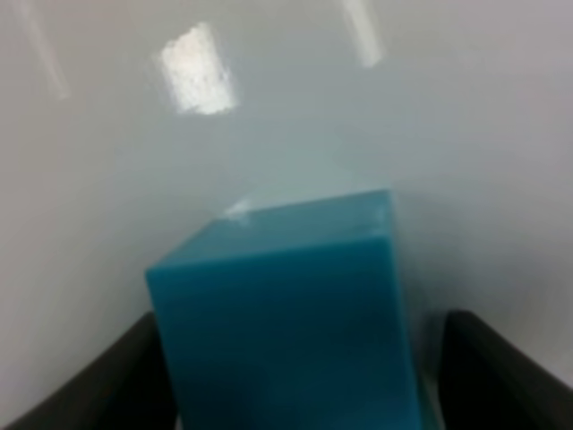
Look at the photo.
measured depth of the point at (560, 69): 12.0 centimetres.
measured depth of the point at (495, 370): 9.6 centimetres.
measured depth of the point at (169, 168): 13.5 centimetres.
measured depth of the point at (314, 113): 12.8 centimetres.
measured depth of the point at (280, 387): 9.8 centimetres.
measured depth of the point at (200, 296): 9.7 centimetres.
